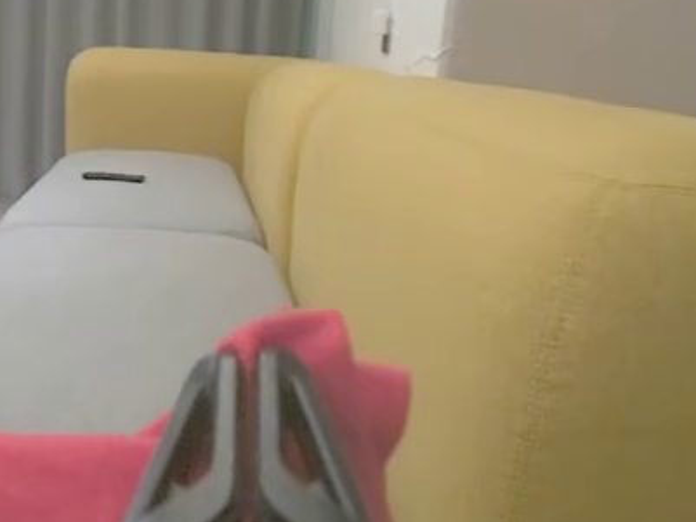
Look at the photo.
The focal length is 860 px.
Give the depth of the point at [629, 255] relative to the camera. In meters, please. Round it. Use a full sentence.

From the lens, the point at [629, 255] is about 0.56 meters away.

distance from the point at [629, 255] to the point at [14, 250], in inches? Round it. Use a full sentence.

The distance separating the point at [629, 255] and the point at [14, 250] is roughly 41 inches.

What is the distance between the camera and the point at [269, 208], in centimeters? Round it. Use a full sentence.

Looking through the camera, the point at [269, 208] is about 180 centimeters away.

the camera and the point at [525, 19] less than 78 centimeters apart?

No

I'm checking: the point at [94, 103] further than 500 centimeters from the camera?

No

